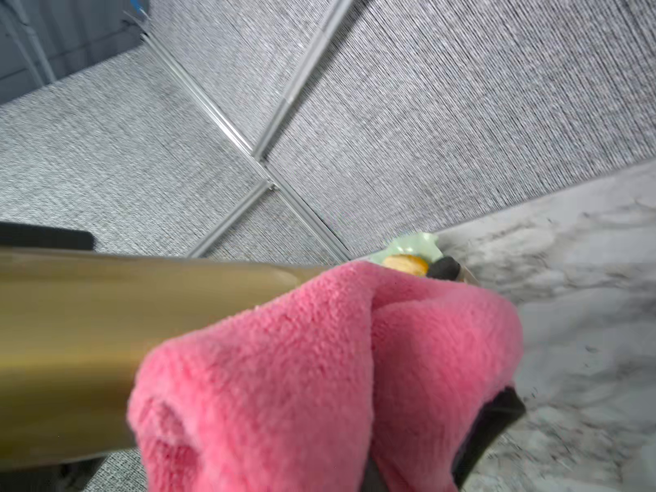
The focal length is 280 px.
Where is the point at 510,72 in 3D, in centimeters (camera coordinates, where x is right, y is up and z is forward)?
(27.9, 24.9, 42.8)

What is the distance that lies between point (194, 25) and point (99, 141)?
0.380 m

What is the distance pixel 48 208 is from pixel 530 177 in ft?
3.374

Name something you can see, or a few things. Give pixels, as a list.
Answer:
- cloth [338,361]

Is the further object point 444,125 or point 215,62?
point 215,62

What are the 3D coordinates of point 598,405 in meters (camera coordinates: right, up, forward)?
(0.241, -0.133, 0.260)

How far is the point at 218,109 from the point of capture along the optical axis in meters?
0.850

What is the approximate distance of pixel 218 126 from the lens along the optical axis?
85.8 centimetres

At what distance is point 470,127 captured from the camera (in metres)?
0.511

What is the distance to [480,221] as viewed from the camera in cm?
57.8

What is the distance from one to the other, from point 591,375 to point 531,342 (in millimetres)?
65

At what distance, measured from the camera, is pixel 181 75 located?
31.97 inches

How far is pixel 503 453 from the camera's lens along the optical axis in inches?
11.33

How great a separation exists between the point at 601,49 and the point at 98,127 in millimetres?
1020

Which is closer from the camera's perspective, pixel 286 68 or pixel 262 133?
pixel 286 68

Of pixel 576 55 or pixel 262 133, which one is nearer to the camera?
pixel 576 55

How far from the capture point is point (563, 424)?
26.9cm

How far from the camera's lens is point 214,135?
84.8 cm
